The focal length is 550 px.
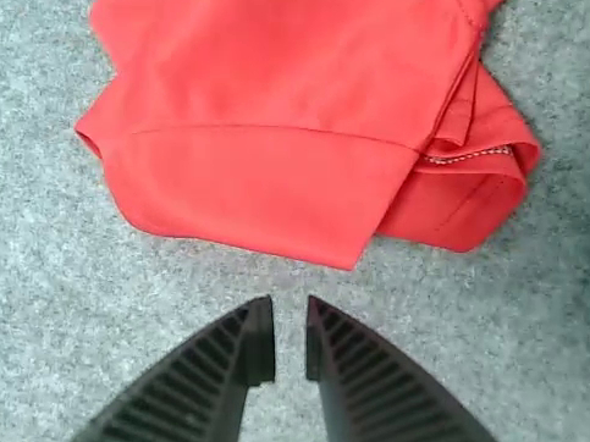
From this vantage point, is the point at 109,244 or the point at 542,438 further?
the point at 109,244

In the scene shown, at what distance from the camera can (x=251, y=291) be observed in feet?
0.818

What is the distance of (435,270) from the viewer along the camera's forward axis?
0.233 m

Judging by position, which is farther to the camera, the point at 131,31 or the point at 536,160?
the point at 131,31

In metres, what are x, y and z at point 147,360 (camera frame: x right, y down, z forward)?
(-0.069, 0.065, 0.259)

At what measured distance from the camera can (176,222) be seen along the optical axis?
22.7 centimetres

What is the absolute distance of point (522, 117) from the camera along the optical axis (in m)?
0.228

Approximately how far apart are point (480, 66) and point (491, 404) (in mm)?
139

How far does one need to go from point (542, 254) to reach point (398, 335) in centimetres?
6.8

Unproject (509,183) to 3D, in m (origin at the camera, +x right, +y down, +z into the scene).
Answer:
(0.085, -0.015, 0.217)

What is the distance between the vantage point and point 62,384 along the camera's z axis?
0.266 meters

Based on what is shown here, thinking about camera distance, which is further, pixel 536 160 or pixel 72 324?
pixel 72 324

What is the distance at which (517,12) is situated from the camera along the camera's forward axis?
0.228 meters

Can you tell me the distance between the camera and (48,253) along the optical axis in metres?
0.269

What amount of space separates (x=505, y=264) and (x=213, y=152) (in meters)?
0.129

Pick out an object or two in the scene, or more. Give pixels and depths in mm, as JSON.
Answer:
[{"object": "loosely folded red shirt", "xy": [285, 83], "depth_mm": 227}]

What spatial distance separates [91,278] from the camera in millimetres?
265

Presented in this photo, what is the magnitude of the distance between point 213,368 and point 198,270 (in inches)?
5.92
